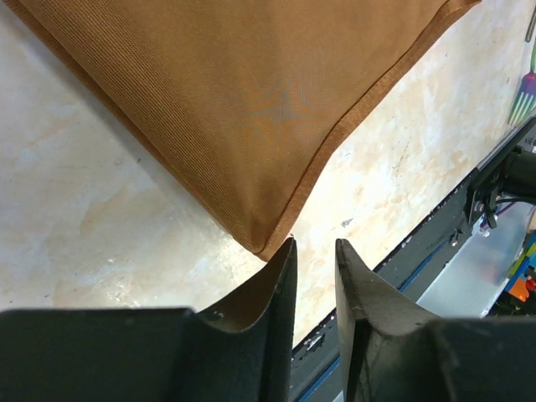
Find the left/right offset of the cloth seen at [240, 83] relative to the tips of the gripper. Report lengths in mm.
31 millimeters left
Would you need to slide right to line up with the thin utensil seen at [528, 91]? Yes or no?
yes
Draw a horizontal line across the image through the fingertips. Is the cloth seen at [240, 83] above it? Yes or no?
yes
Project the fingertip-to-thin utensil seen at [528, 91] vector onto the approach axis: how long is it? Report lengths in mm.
280 millimeters
